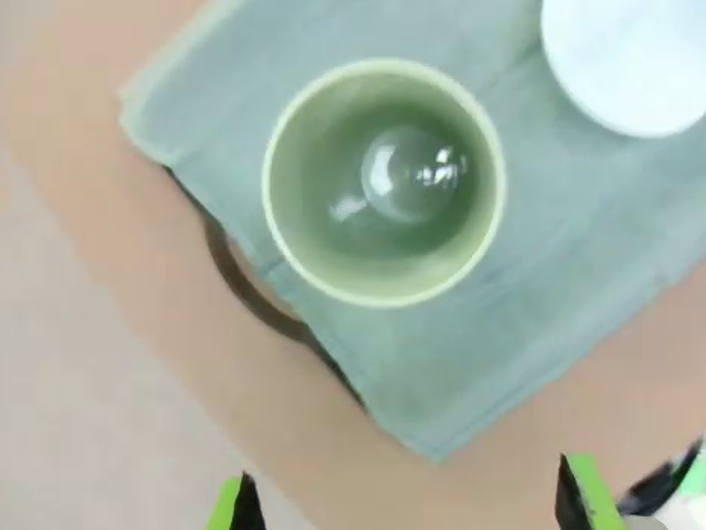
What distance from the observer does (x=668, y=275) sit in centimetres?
33.6

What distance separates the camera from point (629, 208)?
321 millimetres

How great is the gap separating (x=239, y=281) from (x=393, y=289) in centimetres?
16.1

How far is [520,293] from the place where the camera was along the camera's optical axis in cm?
34.4

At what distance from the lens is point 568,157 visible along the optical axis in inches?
12.94

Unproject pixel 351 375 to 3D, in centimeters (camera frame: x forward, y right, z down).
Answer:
(36.2, -0.1, 7.3)

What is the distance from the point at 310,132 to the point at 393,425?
0.220 m

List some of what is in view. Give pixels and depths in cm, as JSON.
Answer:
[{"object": "dark tray", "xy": [246, 302], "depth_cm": 35.0}, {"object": "pale green tall tumbler", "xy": [383, 184], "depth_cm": 35.1}]

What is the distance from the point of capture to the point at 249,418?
15.95 inches

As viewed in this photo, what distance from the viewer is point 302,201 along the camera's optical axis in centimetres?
23.6

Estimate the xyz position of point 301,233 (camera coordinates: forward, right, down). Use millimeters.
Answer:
(223, -21, -13)

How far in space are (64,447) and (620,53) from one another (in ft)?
4.610

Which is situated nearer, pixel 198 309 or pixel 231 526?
pixel 231 526

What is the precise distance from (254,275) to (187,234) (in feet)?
0.220

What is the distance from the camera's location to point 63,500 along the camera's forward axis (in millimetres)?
1241

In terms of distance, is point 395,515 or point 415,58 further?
point 395,515

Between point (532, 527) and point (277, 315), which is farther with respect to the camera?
point (532, 527)

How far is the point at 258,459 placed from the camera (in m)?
0.412
